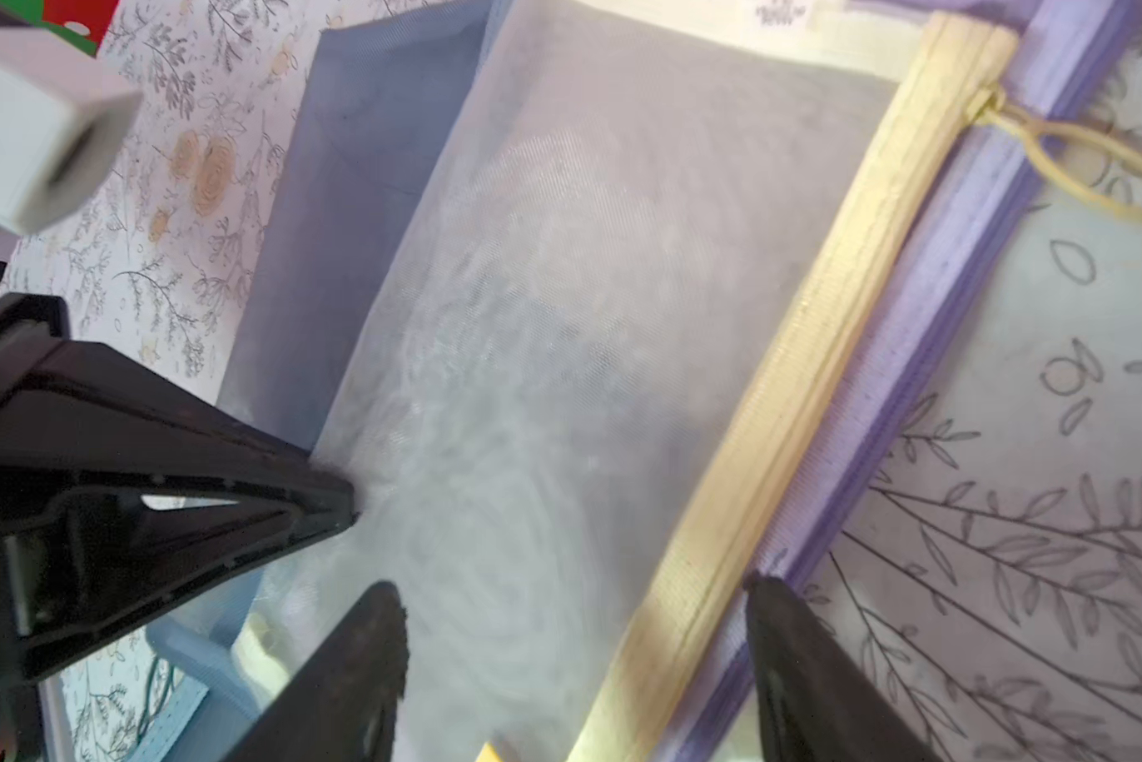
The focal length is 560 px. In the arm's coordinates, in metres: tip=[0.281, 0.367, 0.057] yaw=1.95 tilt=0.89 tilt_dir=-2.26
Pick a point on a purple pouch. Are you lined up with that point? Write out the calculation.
Purple pouch: pixel (993, 156)
Spot straight below the gripper: (624, 599)
Error right in the picture ≈ 0.072 m
Error up in the picture ≈ 0.073 m
Picture right, in the arm's axes = (cos(yaw), sin(yaw)) = (cos(1.95), sin(1.95)) = (-0.370, 0.929)
Picture up, in the arm's axes = (-sin(yaw), cos(yaw)) = (-0.929, -0.370)
Move = error right × picture right + error up × picture up = 0.072 × (-0.370, 0.929) + 0.073 × (-0.929, -0.370) = (-0.094, 0.040) m
New position = tip + move = (0.281, 0.367) + (-0.094, 0.040) = (0.187, 0.407) m
Distance to move = √((-0.094)² + 0.040²) = 0.102 m
Lined up (within 0.02 m)? 0.102 ≥ 0.02, so no
